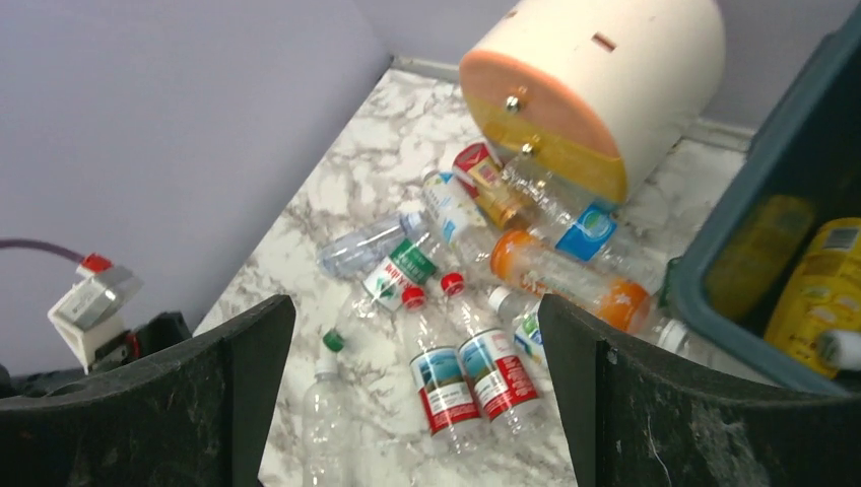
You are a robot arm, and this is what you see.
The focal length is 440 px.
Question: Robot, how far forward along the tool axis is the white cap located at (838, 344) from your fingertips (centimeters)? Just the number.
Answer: 7.4

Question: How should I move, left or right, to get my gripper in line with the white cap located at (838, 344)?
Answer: right

